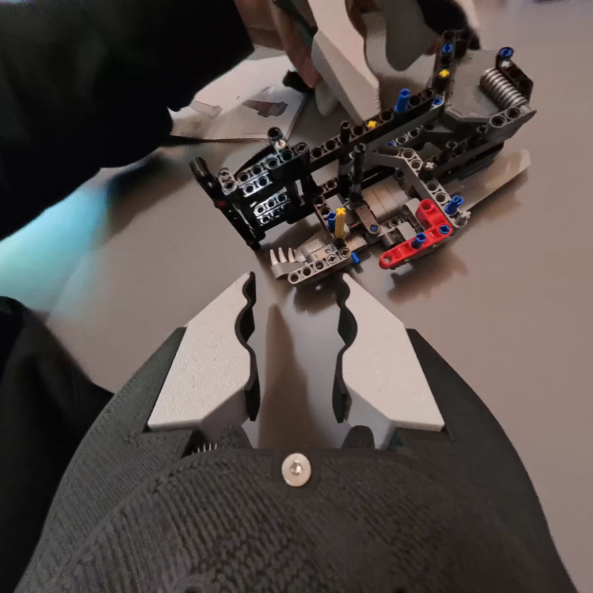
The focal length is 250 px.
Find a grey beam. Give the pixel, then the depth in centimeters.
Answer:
(316, 263), 14.7 centimeters

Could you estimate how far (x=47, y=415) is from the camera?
176 millimetres

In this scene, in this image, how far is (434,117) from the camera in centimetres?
13.6

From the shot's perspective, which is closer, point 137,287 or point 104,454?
point 104,454

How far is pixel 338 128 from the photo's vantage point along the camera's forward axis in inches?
8.58

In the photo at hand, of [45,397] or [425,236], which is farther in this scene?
[45,397]

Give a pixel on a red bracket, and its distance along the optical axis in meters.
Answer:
[434,235], 0.130 meters

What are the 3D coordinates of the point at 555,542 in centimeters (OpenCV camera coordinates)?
(10.5, 10.0, 10.1)

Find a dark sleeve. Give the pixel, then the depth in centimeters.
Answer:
[96,80], 18.7 centimeters

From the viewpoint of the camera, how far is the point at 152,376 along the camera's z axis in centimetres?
7.3

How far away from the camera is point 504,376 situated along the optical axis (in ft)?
0.409

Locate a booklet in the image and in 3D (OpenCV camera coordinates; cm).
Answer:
(237, 118), at (-6.2, -18.7, 26.1)

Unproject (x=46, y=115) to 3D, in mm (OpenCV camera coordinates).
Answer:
(-188, -136, 187)

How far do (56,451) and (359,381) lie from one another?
21.8 cm

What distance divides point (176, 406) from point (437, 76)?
189 mm

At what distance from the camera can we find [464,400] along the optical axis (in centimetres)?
6.7

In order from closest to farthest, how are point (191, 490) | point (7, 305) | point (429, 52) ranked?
point (191, 490) < point (429, 52) < point (7, 305)

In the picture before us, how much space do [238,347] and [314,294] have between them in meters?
0.093

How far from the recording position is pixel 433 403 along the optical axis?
66mm

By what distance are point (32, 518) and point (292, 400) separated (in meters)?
0.165

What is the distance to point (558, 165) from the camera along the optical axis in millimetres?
155
